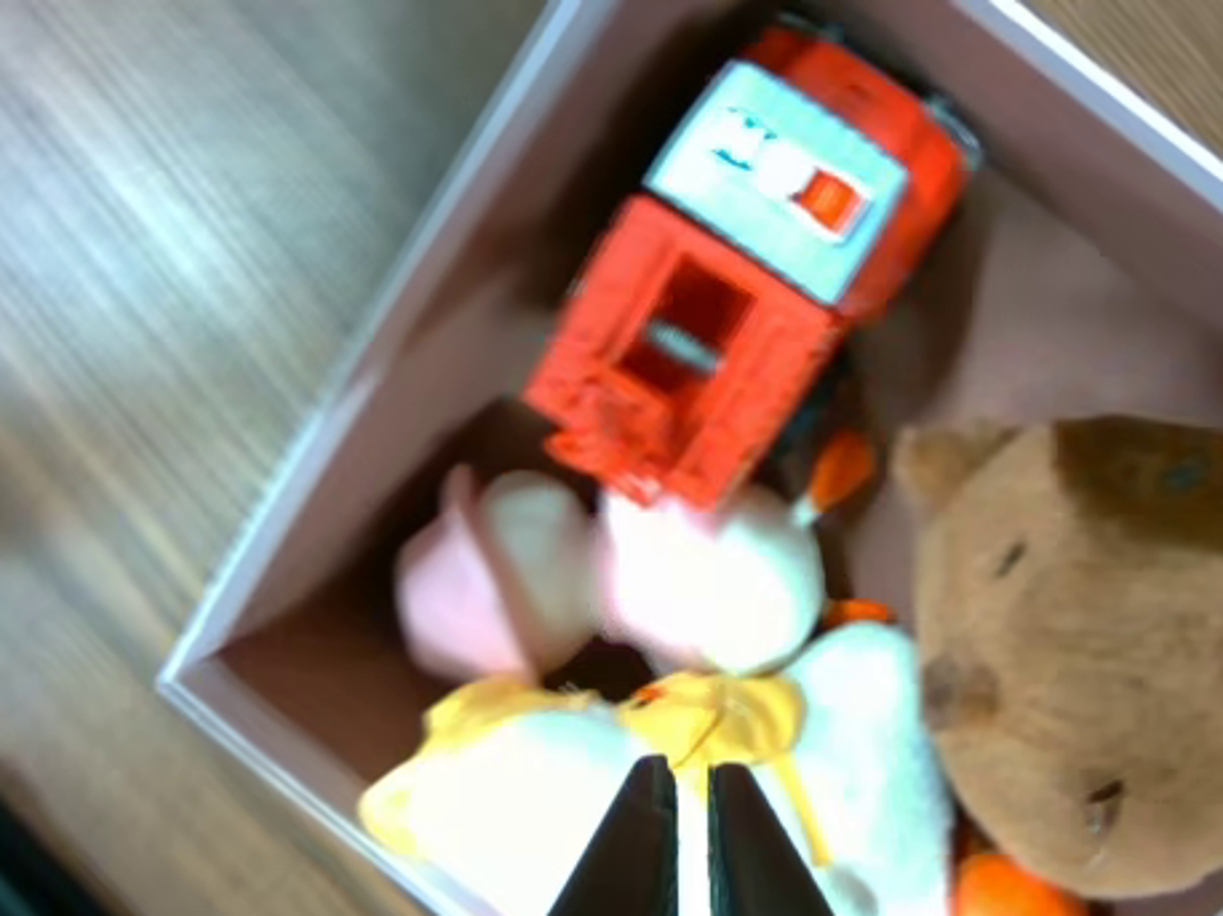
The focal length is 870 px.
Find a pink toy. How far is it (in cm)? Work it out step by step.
Location: (492, 570)
Edges: (494, 484), (494, 674)
Apparent span = 674 − 484 = 190 px
Physical span ≈ 4.4 cm
Depth = focal length × physical span / apparent span = 870 × 4.4 / 190 = 20.1 cm
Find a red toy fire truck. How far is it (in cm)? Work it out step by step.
Location: (759, 252)
Edges: (598, 480), (883, 73)
Apparent span = √((883 − 598)² + (480 − 73)²) = 497 px
Physical span ≈ 9.9 cm
Depth = focal length × physical span / apparent span = 870 × 9.9 / 497 = 17.3 cm
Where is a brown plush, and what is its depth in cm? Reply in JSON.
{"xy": [1152, 556], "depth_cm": 12.4}
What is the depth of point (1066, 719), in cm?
13.3
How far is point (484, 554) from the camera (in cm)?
19.1
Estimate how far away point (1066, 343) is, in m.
0.22
